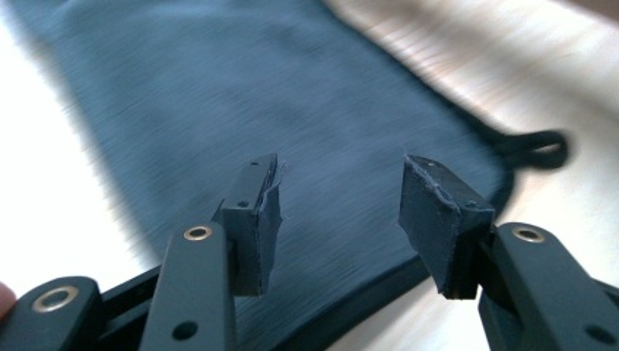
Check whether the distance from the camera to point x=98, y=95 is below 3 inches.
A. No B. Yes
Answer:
A
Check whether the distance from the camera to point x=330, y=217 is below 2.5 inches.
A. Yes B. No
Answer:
B
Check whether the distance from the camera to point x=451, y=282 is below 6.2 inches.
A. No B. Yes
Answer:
B
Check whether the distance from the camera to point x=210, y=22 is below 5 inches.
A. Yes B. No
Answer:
B
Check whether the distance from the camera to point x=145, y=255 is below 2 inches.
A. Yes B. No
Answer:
B
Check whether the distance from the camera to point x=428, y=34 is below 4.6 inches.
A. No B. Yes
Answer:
A
